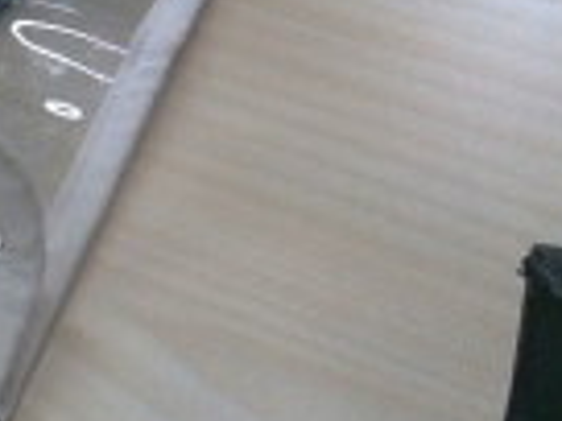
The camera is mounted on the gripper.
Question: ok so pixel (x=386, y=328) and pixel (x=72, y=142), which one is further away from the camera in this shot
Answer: pixel (x=72, y=142)

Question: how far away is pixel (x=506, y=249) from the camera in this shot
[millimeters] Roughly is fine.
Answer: 192

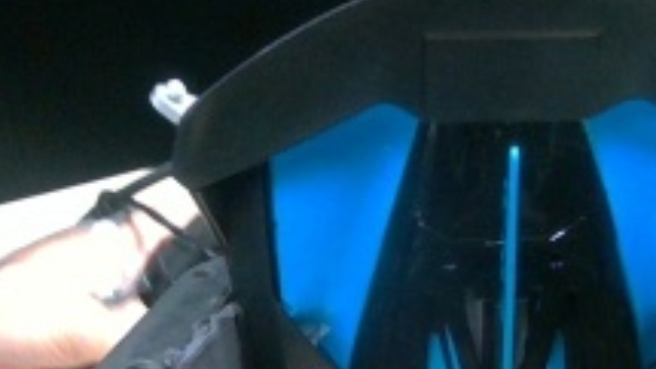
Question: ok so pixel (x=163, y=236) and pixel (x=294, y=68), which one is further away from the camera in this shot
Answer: pixel (x=163, y=236)

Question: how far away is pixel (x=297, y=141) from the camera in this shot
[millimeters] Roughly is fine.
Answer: 73

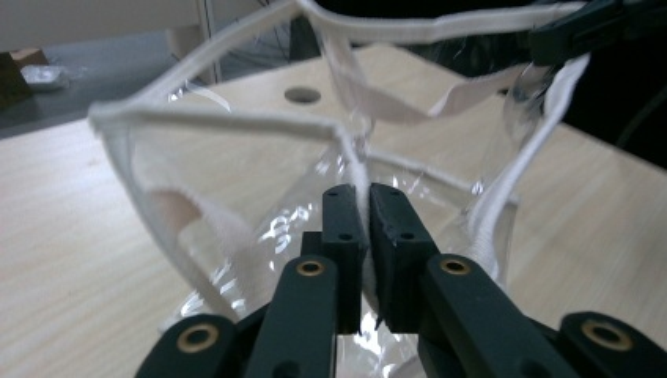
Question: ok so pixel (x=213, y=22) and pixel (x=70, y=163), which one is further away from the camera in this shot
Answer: pixel (x=213, y=22)

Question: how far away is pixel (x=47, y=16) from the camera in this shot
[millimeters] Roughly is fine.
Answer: 1176

